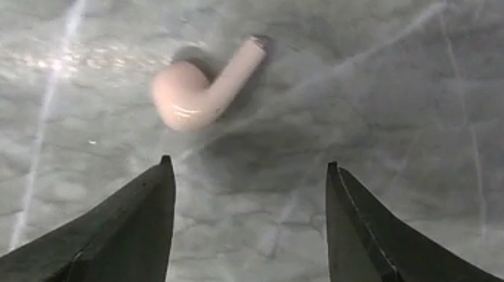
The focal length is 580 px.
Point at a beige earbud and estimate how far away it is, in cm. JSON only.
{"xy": [189, 101], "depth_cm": 15.4}
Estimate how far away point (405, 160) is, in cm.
15.8
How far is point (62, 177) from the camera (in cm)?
17.3
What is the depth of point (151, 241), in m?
0.123
